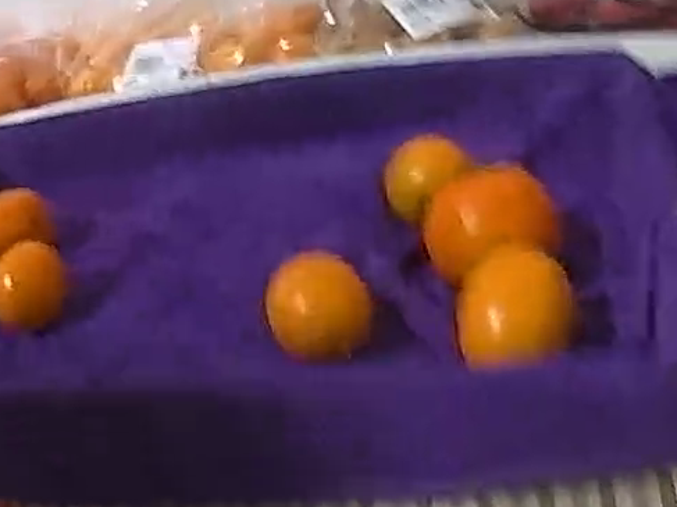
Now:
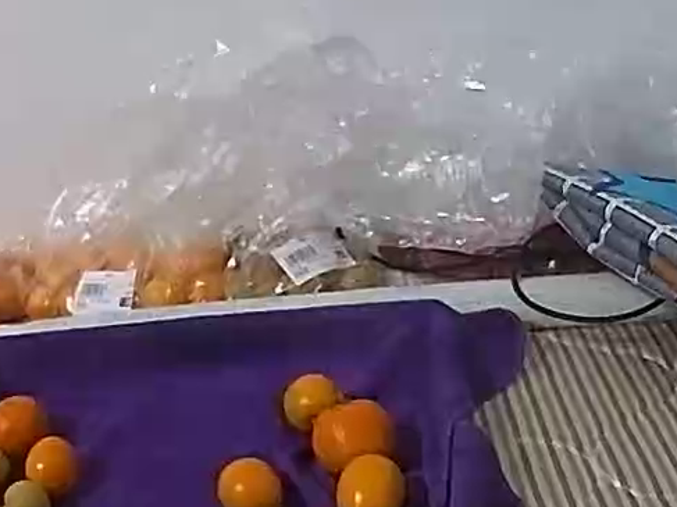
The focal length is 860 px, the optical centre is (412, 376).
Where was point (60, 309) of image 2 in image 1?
[103, 89]
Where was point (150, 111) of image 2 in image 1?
out of view
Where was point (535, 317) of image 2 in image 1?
out of view
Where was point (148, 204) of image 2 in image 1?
out of view
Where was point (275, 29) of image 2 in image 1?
out of view
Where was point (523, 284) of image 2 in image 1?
out of view
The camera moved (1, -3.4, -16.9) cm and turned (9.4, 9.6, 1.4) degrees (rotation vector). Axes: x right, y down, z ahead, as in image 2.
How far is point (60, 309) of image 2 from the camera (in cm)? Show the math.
Same point in image 1: (103, 89)
Lens distortion: too large to triangulate
Depth by eye ≈ 62.1 cm
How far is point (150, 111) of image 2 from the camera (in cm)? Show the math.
Same point in image 1: out of view, so can't triangulate
Depth by eye ≈ 64.2 cm
